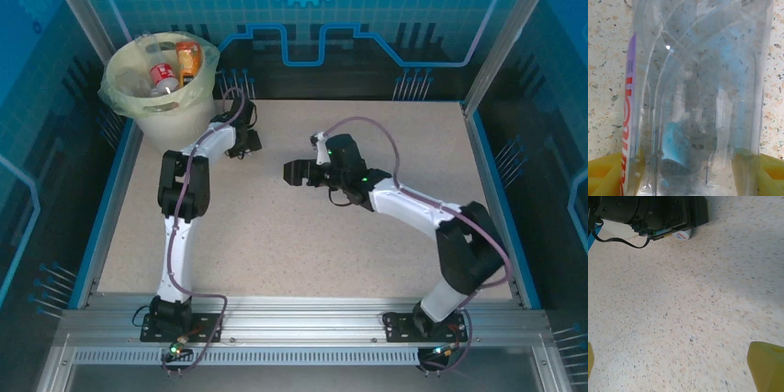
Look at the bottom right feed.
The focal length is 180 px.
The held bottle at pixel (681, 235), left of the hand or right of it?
right
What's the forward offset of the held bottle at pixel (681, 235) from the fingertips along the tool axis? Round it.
0.27m
